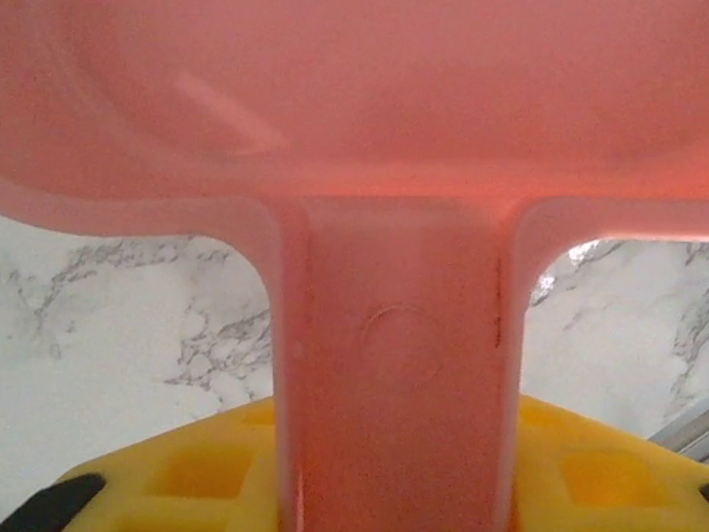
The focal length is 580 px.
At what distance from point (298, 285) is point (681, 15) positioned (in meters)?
0.086

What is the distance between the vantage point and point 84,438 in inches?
10.23

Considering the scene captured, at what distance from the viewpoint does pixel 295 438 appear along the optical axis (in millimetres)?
67

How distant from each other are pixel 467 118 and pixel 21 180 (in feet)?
0.232

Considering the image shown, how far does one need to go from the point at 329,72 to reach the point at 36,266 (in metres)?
0.169

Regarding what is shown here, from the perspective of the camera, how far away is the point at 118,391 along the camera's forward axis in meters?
0.244

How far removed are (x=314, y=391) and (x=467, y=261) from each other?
2.3 cm

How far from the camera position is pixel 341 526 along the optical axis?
70mm

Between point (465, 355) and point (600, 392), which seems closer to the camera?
point (465, 355)

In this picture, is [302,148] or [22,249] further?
[22,249]

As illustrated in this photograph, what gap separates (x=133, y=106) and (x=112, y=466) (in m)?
0.066

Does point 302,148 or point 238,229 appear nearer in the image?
point 238,229

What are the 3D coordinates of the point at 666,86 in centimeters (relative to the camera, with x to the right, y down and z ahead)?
(5.6, -3.2, 9.8)

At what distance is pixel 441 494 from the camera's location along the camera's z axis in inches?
2.70

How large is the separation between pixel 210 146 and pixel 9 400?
209 millimetres

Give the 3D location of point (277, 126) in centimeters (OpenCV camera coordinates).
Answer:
(-1.4, -2.6, 10.5)

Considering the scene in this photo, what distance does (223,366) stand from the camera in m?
0.228

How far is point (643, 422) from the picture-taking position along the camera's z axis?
20.4 cm

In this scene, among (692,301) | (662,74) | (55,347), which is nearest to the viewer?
(662,74)

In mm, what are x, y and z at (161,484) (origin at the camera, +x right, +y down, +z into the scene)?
(-22, 25, 70)

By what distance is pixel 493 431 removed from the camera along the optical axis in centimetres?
6.6

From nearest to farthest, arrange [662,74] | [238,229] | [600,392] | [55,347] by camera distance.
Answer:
[238,229], [662,74], [600,392], [55,347]

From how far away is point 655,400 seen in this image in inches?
7.82
